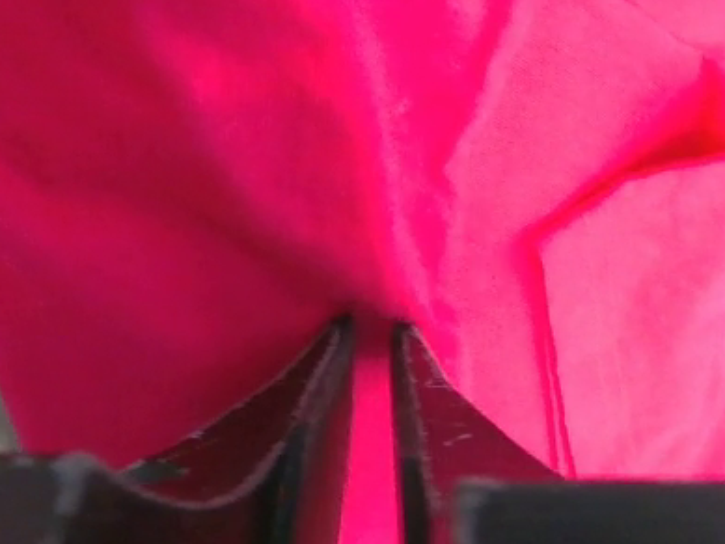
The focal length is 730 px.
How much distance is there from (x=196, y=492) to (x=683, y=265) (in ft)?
0.625

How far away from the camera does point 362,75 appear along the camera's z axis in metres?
0.128

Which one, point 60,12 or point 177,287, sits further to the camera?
point 177,287

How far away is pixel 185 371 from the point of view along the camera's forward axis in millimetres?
137

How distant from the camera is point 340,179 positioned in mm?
131

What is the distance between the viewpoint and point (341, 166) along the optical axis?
13.1 centimetres

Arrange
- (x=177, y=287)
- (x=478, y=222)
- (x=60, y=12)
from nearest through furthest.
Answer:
(x=60, y=12) < (x=177, y=287) < (x=478, y=222)

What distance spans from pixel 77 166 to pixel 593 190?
0.127m

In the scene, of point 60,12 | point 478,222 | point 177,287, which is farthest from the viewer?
point 478,222

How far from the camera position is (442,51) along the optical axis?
14.3 centimetres

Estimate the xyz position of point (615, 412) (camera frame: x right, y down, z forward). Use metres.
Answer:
(0.081, 0.045, 0.231)

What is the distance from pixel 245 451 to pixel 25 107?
67mm

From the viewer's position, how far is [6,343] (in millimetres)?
132

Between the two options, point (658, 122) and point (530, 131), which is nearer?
point (530, 131)

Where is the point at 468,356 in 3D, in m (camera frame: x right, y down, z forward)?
(0.027, 0.021, 0.184)

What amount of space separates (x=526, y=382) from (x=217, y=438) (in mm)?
130

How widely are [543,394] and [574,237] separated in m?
0.048

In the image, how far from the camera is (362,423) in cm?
15.0

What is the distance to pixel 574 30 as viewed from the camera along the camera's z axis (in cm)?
16.5

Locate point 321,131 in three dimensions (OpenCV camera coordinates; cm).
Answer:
(-0.7, -2.5, 12.7)

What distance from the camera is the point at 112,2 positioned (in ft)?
0.351

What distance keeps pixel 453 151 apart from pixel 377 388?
0.052m

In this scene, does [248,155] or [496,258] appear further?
[496,258]
